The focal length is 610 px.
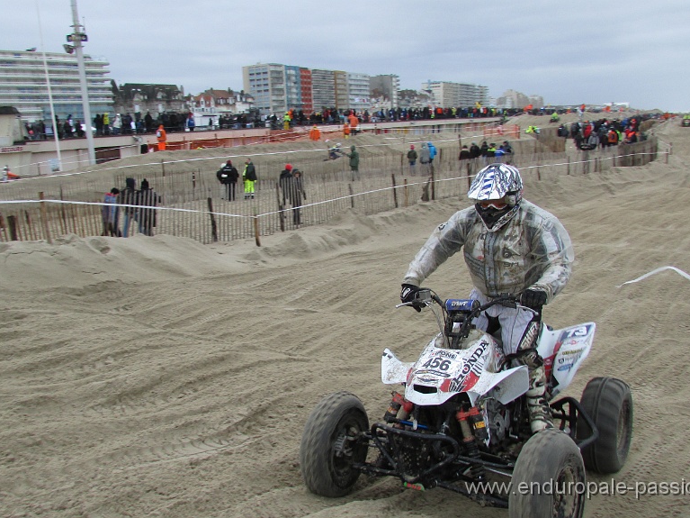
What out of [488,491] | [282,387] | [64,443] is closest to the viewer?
[488,491]

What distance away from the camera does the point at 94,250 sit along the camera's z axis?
9.37 meters

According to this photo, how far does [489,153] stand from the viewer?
77.5ft

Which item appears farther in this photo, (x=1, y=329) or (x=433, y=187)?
(x=433, y=187)

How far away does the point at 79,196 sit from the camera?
18.2m

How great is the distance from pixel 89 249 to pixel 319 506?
6960 millimetres

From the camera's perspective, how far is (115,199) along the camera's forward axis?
1316 cm

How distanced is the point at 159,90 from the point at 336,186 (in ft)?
134

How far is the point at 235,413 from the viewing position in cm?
522

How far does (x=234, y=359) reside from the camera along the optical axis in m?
6.45

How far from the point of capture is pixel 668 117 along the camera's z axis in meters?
71.2

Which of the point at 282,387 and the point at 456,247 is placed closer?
the point at 456,247

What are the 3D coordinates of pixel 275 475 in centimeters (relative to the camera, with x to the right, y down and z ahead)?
(-49, 152, 425)

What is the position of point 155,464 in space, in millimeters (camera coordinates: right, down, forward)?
(-1373, 1482, 4308)

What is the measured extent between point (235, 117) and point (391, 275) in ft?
94.4

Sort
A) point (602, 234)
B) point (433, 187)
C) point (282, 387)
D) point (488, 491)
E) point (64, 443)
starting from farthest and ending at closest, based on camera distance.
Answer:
point (433, 187), point (602, 234), point (282, 387), point (64, 443), point (488, 491)

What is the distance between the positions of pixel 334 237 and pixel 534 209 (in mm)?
9889

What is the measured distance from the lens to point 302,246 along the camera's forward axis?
13079 mm

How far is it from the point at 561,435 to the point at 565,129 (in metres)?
42.4

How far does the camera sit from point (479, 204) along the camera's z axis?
4.40 meters

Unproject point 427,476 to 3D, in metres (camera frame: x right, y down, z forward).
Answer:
(0.48, 1.26, 3.54)

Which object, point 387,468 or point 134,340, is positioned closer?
point 387,468

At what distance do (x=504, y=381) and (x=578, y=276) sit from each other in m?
7.18
